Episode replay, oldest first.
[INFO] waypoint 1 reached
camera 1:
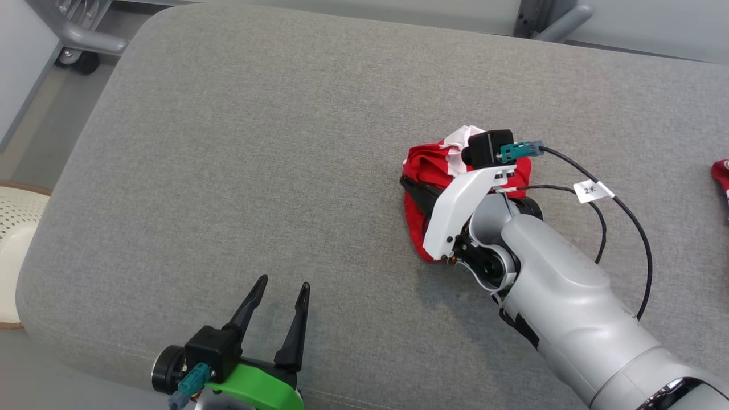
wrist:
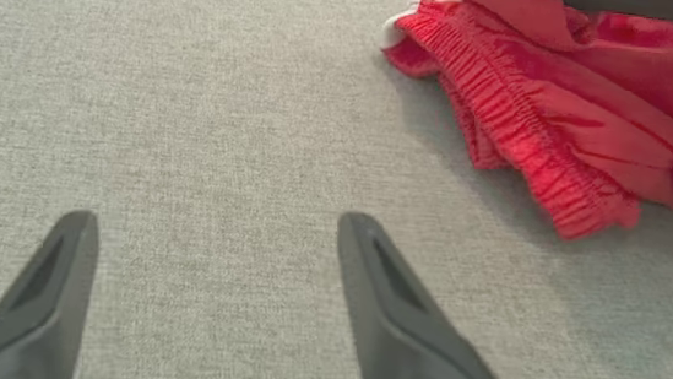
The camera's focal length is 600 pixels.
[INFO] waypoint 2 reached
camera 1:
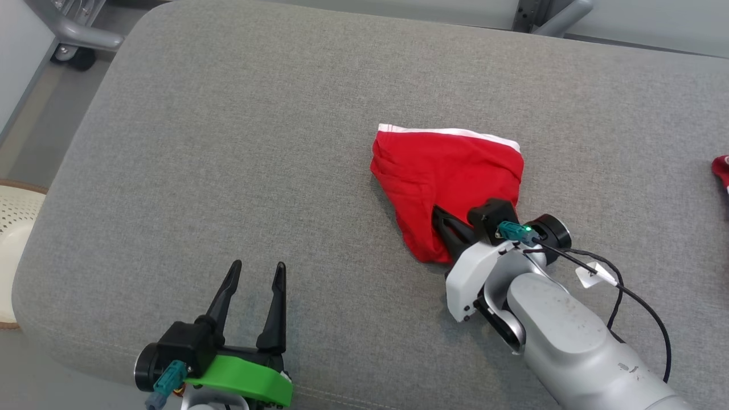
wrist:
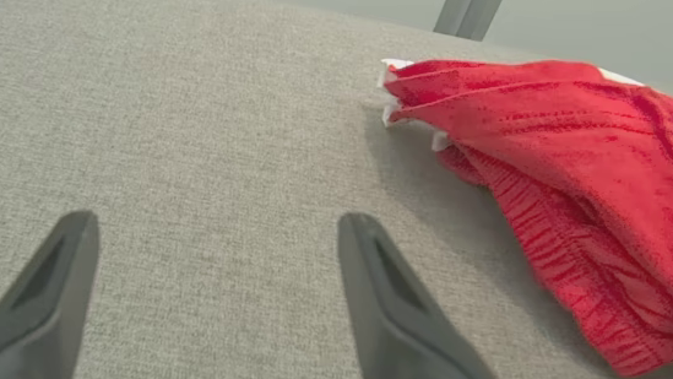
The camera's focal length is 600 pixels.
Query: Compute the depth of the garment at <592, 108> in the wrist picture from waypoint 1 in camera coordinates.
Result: ~22.0 centimeters
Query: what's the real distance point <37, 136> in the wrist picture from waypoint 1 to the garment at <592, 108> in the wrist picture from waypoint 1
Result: ~19.3 centimeters
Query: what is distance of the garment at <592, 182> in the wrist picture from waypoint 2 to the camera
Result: ~23.0 centimeters
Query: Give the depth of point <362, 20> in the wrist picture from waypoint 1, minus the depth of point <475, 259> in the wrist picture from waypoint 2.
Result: 6.6 centimeters
